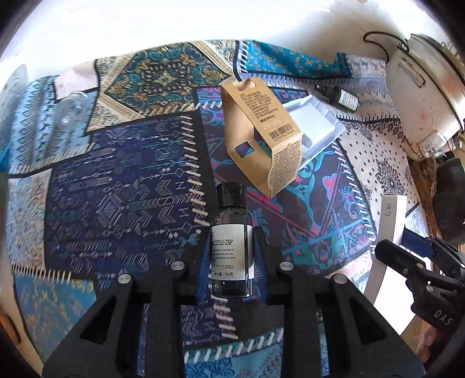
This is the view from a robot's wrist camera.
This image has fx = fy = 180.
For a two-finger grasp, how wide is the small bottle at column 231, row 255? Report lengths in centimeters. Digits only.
2.5

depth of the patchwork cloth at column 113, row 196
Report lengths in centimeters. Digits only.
14.9

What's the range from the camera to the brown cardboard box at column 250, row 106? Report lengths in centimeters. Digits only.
12.8

